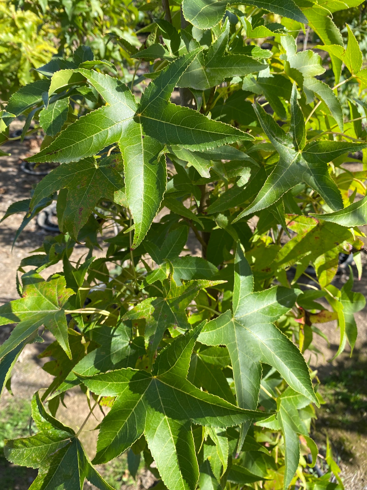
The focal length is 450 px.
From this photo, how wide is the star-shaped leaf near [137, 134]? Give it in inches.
About 5.6 in
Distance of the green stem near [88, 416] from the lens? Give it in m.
About 0.357 m
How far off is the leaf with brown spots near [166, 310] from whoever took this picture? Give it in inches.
About 13.2 in
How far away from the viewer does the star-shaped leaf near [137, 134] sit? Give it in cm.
About 29.6 cm
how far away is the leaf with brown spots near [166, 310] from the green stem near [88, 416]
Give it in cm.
About 10.9 cm
